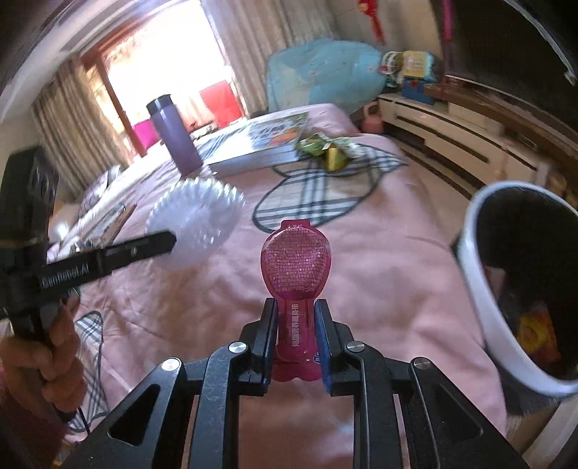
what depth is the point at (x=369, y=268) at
157 millimeters
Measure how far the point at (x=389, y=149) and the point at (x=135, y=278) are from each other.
384 millimeters
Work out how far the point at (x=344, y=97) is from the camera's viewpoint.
1241 millimeters
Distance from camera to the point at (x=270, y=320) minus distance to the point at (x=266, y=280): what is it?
-29 millimeters
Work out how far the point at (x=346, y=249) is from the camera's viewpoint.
177 millimeters
